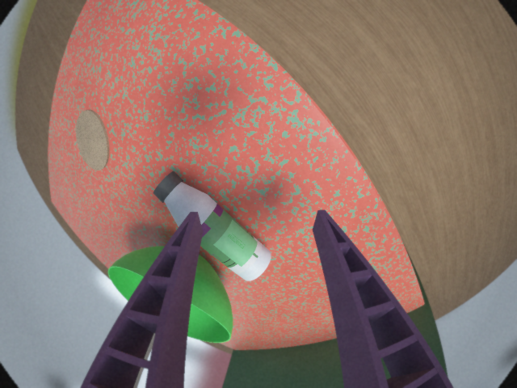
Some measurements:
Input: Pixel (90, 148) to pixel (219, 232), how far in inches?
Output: approximately 8.9 inches
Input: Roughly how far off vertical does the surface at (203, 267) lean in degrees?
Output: approximately 36 degrees
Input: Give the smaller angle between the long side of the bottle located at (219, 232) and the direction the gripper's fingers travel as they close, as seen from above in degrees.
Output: approximately 45 degrees
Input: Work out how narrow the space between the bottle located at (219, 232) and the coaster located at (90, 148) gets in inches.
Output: approximately 4.1 inches
